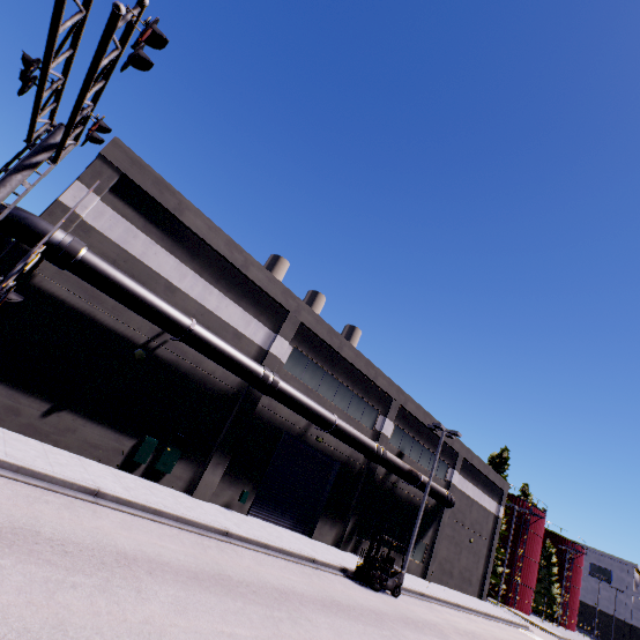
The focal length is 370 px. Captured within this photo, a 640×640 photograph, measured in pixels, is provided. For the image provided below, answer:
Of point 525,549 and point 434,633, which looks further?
point 525,549

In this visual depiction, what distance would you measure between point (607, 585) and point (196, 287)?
10731 cm

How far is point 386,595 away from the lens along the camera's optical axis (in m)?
17.9

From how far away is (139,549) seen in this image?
9107 millimetres

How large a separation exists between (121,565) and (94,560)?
62 centimetres

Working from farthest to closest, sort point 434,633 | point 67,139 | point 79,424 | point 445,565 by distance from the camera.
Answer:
point 445,565 > point 434,633 > point 79,424 > point 67,139

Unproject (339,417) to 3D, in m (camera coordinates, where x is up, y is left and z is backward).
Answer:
(-6.07, -1.20, -23.23)

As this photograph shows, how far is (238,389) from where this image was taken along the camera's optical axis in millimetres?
18580

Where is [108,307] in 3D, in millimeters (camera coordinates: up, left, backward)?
(484, 8412, -14728)

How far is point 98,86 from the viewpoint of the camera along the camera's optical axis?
8569mm

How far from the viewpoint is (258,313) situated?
19.3 metres

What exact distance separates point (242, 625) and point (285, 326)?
45.1 ft

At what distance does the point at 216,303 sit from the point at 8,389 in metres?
8.20

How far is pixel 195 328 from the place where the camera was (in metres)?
15.6

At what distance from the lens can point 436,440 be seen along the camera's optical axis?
100ft

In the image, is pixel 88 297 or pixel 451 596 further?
pixel 451 596

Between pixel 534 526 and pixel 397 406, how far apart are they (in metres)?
38.5

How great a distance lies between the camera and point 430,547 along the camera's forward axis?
29.9m

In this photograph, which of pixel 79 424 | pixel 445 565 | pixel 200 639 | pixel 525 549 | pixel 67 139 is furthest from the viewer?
pixel 525 549

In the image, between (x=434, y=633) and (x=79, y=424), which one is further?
(x=434, y=633)

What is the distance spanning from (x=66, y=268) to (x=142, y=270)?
305 centimetres

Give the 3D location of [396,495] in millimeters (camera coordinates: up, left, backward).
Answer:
(-12610, -5551, -27071)

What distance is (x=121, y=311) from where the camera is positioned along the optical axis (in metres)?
15.1
